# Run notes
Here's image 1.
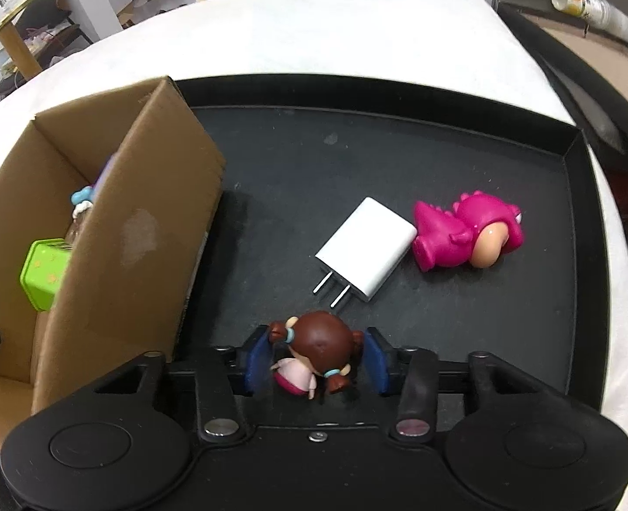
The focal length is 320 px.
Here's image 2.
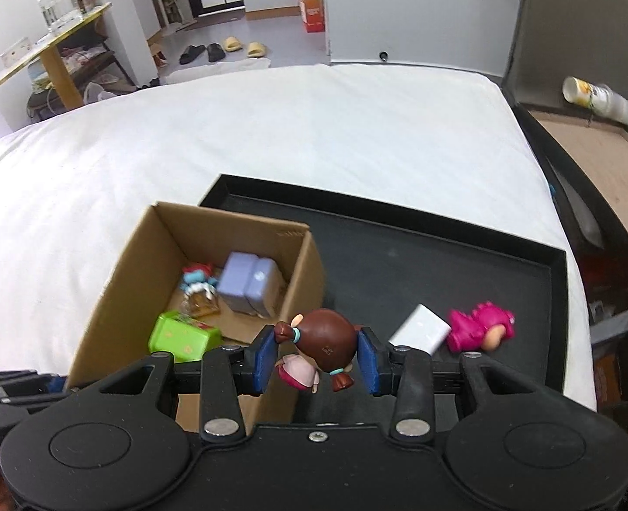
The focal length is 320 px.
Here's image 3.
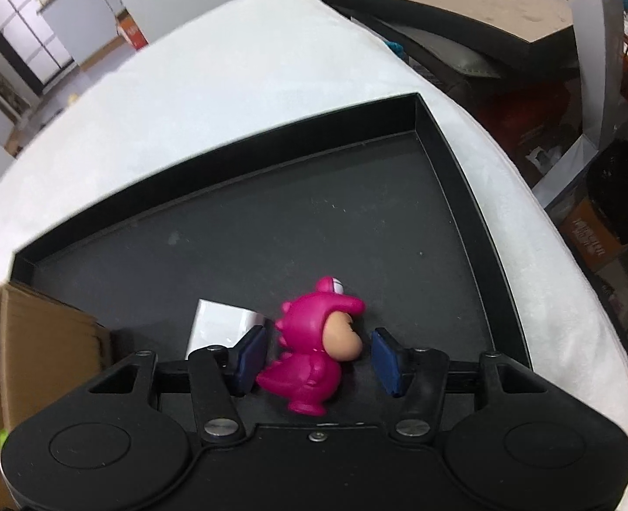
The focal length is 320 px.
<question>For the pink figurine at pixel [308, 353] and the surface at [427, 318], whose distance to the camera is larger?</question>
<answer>Farther: the surface at [427, 318]</answer>
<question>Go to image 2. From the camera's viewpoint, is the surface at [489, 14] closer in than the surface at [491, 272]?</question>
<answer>No</answer>
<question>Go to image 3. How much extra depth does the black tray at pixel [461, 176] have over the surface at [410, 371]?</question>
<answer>The black tray at pixel [461, 176] sits 67 millimetres further back.</answer>
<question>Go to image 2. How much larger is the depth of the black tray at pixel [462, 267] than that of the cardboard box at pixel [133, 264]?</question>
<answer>About 61 millimetres further away.</answer>
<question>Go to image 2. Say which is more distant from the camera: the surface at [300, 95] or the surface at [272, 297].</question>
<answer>The surface at [300, 95] lies farther out.</answer>
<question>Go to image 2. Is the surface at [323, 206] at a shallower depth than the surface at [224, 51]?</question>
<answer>Yes</answer>
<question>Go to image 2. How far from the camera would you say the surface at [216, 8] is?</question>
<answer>It's 2527 millimetres away.</answer>
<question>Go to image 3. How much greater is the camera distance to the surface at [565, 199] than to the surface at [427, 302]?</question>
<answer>Around 283 millimetres, I think.</answer>
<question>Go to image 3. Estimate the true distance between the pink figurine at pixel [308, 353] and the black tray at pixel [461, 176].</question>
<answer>Approximately 119 millimetres.</answer>
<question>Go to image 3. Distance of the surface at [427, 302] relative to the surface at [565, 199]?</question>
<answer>My estimate is 499 millimetres.</answer>
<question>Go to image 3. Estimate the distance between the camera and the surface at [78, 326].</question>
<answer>168 millimetres.</answer>
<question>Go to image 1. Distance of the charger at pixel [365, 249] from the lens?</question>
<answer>I'd estimate 175 millimetres.</answer>
